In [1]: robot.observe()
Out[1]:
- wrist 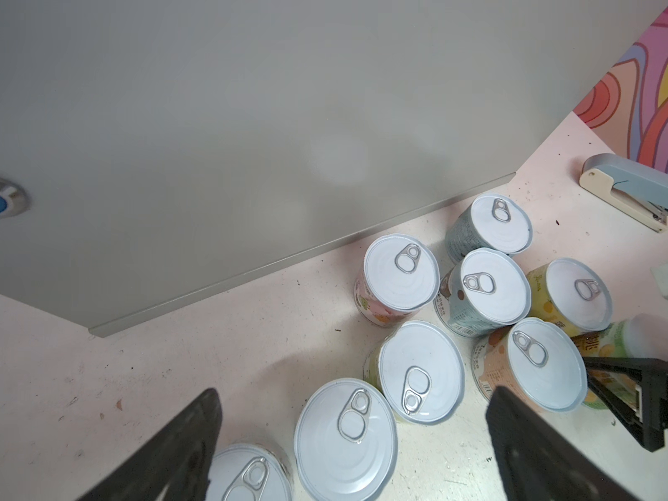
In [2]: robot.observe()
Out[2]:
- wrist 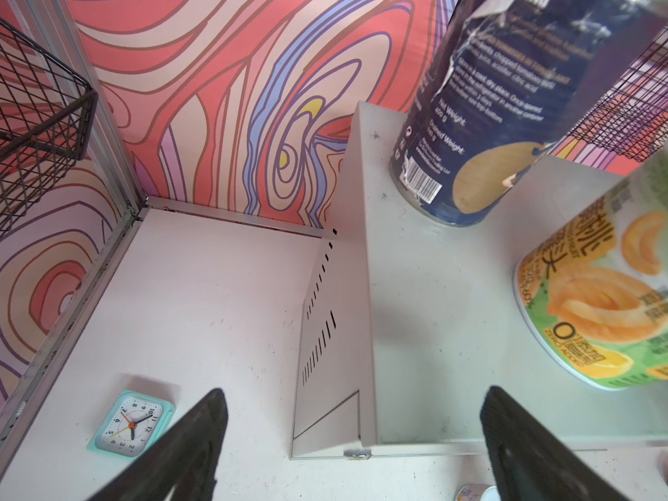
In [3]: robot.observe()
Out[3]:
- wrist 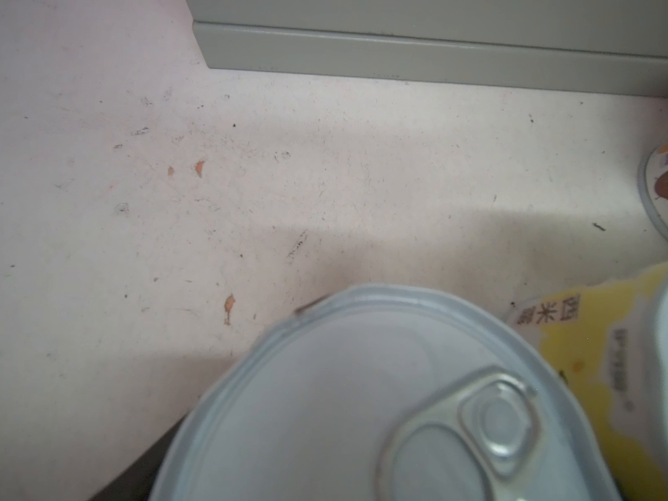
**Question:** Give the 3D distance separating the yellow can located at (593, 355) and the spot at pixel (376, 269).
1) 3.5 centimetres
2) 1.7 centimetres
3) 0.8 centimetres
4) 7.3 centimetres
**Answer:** 4)

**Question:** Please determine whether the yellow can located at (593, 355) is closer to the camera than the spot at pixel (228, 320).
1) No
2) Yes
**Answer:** 2)

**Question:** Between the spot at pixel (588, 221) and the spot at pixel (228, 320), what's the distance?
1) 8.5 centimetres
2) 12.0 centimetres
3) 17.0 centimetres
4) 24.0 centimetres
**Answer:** 3)

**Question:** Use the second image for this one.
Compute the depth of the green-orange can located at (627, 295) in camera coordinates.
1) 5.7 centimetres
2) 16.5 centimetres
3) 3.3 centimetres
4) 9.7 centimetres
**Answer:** 4)

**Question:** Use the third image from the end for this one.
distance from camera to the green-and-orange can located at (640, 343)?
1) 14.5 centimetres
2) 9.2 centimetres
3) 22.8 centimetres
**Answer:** 3)

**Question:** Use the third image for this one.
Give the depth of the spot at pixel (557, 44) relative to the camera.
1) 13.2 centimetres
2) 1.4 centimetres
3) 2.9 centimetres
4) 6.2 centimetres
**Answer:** 1)

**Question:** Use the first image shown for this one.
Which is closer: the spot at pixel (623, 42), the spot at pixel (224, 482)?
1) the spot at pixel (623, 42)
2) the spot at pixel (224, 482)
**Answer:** 2)

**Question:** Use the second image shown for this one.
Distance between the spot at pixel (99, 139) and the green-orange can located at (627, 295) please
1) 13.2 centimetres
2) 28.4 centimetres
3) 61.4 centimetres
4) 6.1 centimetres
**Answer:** 3)

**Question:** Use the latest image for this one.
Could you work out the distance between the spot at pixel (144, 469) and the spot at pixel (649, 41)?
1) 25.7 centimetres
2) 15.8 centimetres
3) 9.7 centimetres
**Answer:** 1)

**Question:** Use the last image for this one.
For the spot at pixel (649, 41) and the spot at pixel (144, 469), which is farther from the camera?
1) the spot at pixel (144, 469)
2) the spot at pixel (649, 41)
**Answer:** 2)

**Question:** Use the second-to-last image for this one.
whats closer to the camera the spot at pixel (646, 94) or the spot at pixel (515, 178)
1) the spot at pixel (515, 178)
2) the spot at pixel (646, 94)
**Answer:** 1)

